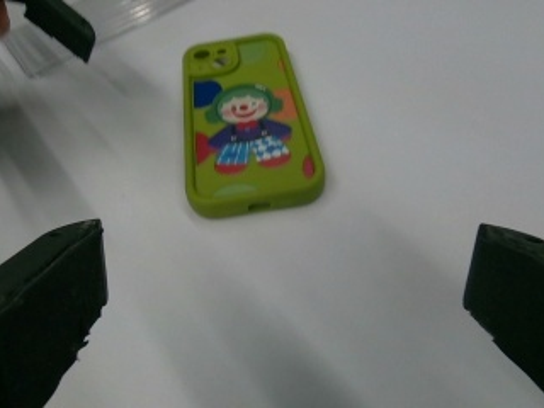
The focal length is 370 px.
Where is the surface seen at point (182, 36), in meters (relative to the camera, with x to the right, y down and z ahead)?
(-0.075, -0.141, 0.306)

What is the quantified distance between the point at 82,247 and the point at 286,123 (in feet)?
0.540

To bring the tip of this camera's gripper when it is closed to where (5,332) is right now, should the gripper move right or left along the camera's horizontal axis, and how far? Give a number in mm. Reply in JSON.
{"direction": "left", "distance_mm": 42}

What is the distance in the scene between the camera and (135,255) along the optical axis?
0.616 ft

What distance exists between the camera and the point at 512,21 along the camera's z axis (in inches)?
11.23

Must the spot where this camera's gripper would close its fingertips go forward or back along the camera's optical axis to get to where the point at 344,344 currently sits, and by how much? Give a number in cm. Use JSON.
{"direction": "forward", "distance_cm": 4.5}

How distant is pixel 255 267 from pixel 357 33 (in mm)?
211

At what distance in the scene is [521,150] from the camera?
0.212m

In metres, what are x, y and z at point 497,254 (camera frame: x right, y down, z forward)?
(0.048, 0.011, 0.082)

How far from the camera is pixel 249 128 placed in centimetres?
22.0

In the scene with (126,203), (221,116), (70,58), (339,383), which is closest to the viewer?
(339,383)

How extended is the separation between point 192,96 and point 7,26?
11.0 centimetres

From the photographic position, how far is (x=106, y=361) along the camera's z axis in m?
0.158

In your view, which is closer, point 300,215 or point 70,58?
point 300,215

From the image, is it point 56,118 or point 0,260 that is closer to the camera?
point 0,260

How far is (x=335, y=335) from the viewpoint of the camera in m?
0.160

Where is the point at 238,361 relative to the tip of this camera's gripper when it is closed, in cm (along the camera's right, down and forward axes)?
(-1.6, 6.0, 4.3)

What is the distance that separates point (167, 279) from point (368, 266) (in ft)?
0.318

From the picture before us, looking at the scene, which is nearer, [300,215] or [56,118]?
[300,215]

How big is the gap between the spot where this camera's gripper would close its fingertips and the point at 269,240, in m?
0.077

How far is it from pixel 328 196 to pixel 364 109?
0.241 ft

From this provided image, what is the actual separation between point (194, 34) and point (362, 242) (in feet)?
0.756

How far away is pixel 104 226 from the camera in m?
0.200

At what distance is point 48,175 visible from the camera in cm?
22.4

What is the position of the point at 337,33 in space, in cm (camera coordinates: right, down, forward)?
(5.1, -13.4, 29.2)

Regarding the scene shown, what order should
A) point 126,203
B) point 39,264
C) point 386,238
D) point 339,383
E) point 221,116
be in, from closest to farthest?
point 39,264, point 339,383, point 386,238, point 126,203, point 221,116

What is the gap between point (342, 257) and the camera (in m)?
0.181
